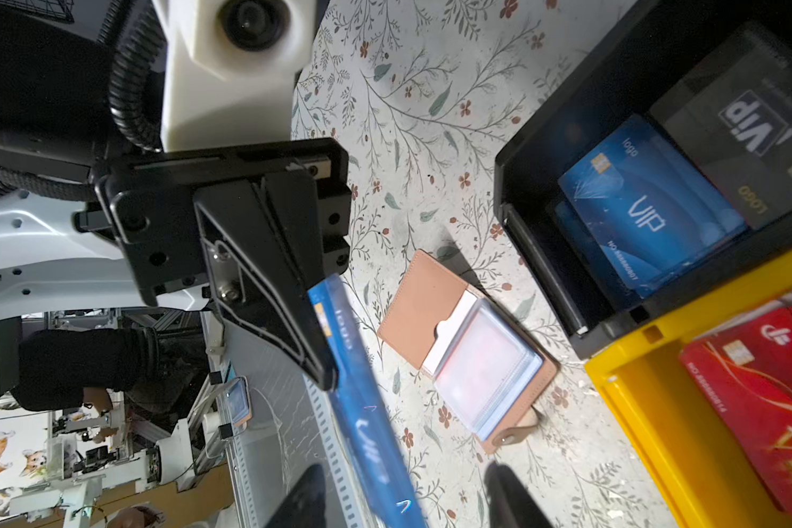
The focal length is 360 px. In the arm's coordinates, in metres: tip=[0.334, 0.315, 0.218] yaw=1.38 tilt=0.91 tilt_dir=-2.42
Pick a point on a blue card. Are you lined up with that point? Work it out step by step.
Blue card: at (359, 407)
Where the gripper would land, going straight down: (603, 382)
Gap right in the picture ≈ -0.026 m
Gap up in the picture ≈ 0.013 m (measured parallel to the ground, though from here the point appears below the landing spot)
Picture right, in the arm's axes = (cos(yaw), sin(yaw)) = (cos(1.38), sin(1.38)) = (0.190, 0.982)
Picture up, in the arm's axes = (-sin(yaw), cos(yaw)) = (-0.982, 0.190)
Move = gap right × picture right + gap up × picture up = -0.026 × (0.190, 0.982) + 0.013 × (-0.982, 0.190) = (-0.018, -0.023) m
New position = tip + move = (0.334, 0.315) + (-0.018, -0.023) = (0.316, 0.292) m
Distance to move = √((-0.018)² + (-0.023)²) = 0.029 m
Lined up (within 0.02 m)? 0.029 ≥ 0.02, so no
